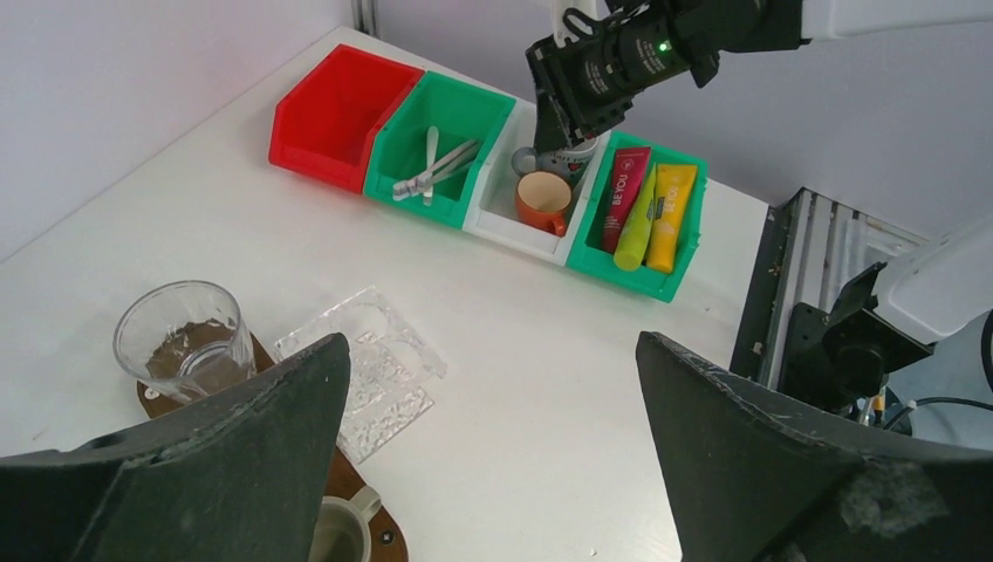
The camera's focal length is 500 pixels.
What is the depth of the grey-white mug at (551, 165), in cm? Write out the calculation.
Physical span ≈ 8.7 cm
Opposite edges: (514, 170), (588, 162)
Span in the image = √((588 - 514)² + (170 - 162)²) = 74 px
Distance = focal length · physical span / span in the image = 500 · 8.7 / 74 = 58.8 cm
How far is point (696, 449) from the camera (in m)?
0.106
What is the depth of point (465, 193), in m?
0.550
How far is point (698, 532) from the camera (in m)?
0.105
